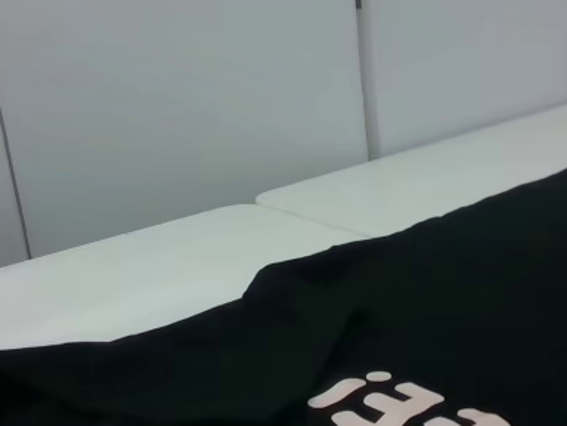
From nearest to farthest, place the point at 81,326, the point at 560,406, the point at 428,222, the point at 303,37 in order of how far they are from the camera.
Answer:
the point at 560,406, the point at 81,326, the point at 428,222, the point at 303,37

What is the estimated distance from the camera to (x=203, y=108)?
933mm

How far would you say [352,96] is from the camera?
1.02 meters

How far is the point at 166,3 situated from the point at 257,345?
456mm

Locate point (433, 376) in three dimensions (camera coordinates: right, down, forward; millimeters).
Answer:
(81, 89, 495)

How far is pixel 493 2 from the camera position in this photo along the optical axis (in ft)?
3.55

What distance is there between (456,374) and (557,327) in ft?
0.28

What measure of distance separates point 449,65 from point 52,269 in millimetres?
547

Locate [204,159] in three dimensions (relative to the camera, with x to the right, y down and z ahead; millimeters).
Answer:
(-84, -58, 947)

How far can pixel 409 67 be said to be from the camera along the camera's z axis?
1046 mm

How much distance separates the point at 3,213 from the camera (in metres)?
0.86

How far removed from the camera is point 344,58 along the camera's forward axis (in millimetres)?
1000

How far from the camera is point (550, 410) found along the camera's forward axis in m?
0.45

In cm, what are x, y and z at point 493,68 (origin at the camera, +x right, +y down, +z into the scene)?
(25.4, -17.5, 110.7)

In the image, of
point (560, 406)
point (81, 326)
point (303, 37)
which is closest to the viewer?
point (560, 406)

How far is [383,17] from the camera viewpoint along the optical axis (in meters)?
1.01

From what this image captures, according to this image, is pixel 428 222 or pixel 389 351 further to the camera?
pixel 428 222

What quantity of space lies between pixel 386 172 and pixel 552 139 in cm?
20.1

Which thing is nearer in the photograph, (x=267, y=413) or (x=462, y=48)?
(x=267, y=413)

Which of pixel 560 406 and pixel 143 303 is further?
pixel 143 303

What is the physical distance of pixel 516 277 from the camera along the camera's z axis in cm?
62.8

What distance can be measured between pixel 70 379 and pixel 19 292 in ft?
0.72

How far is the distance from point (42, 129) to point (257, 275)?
1.052 ft
